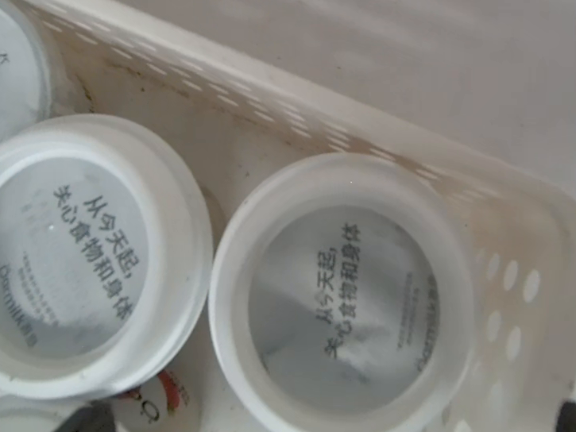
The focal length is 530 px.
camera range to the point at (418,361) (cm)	13.9
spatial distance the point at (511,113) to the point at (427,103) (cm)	3.4
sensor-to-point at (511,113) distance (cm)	20.9
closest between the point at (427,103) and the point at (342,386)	point at (342,386)
